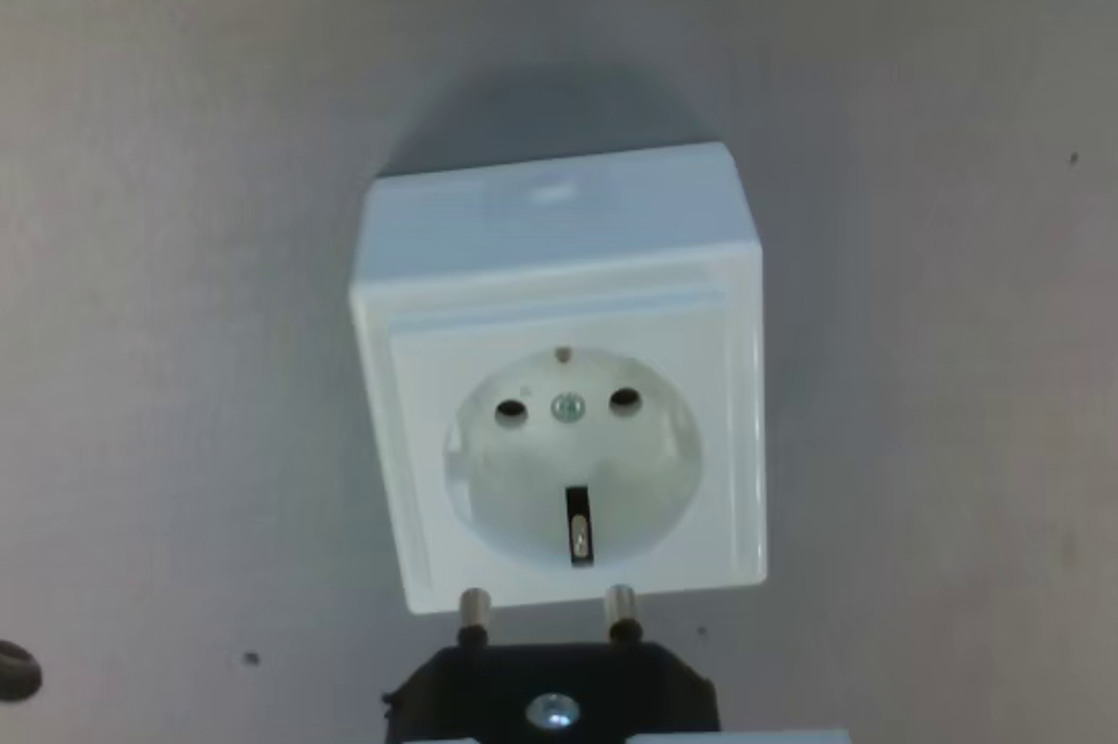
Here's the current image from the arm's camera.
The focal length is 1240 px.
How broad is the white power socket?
6cm

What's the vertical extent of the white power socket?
5cm

